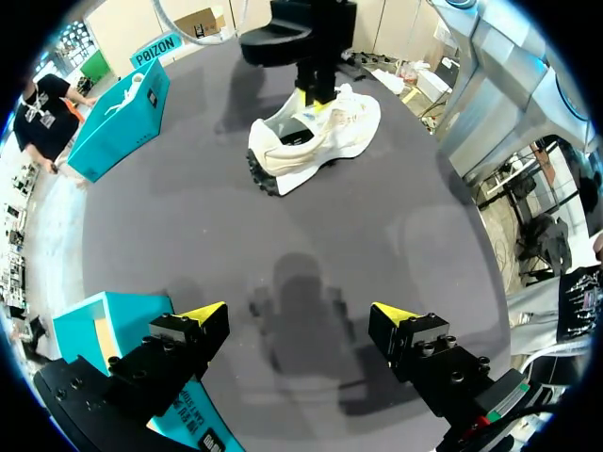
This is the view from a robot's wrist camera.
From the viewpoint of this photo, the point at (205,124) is 38.0 centimetres away.
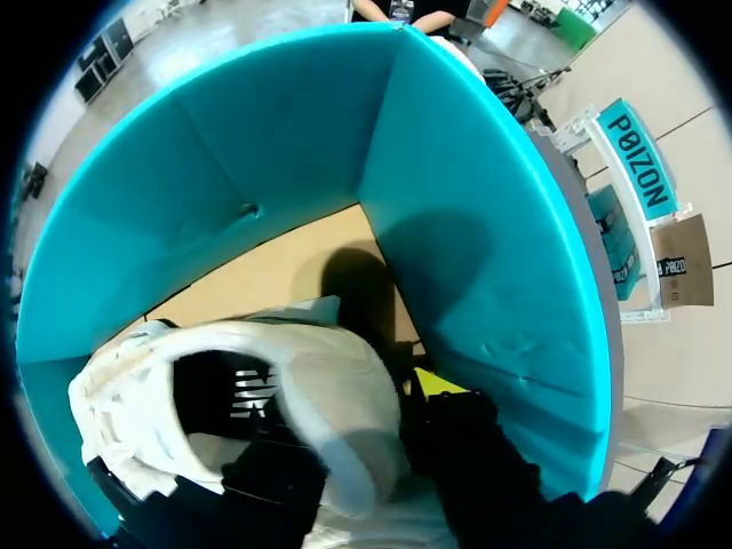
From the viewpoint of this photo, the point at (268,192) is 10.3 centimetres away.
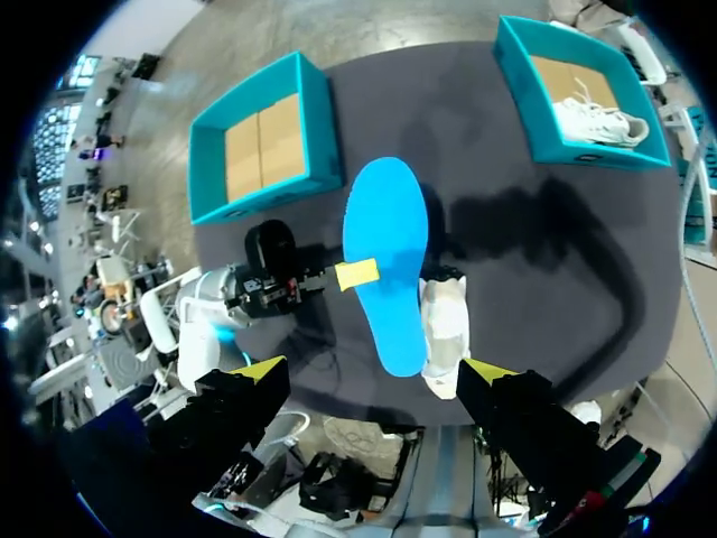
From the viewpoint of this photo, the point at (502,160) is 37.7 centimetres away.
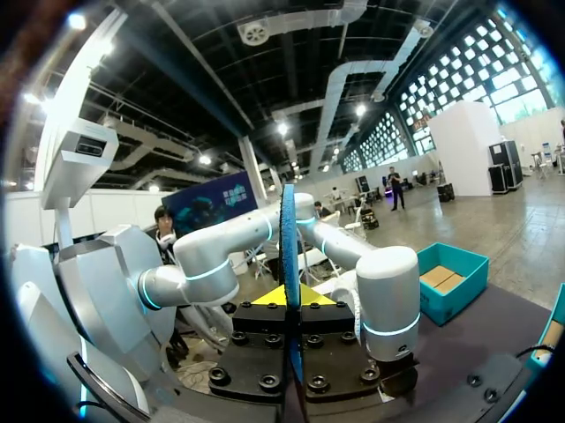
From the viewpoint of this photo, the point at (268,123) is 599.5 centimetres away.
